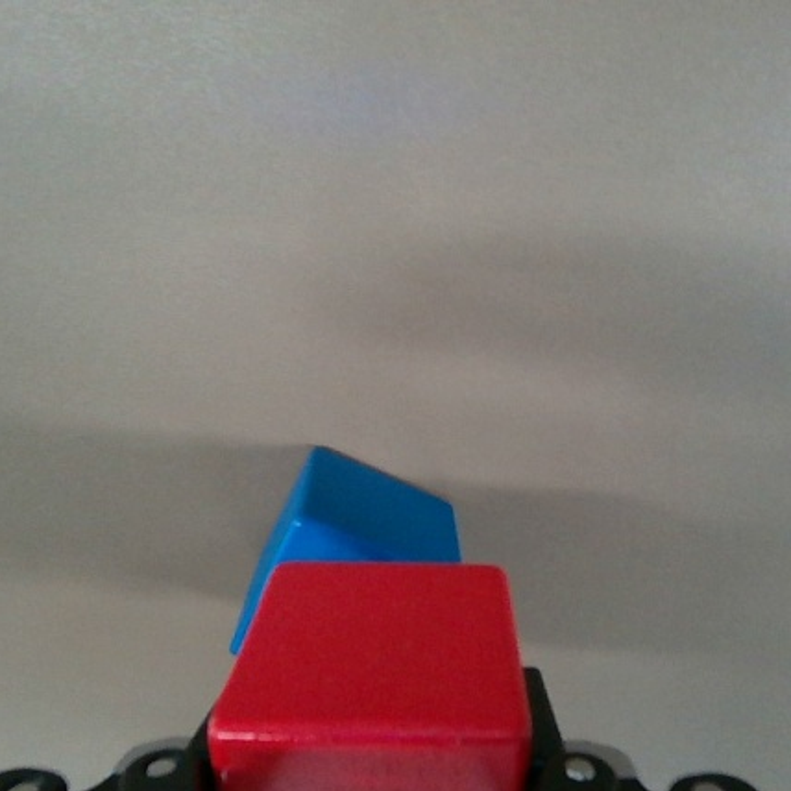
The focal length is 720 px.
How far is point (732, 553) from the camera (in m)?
0.251
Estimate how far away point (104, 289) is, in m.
0.206
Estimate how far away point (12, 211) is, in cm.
19.7
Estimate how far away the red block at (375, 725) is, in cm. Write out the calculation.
Actual size ≈ 5.0 cm
Edge pixels: (209, 725), (529, 725)
Size in the image = 529 - 209 = 320 px
Depth = focal length × actual size / size in the image = 720 × 5.0 / 320 = 11.2 cm
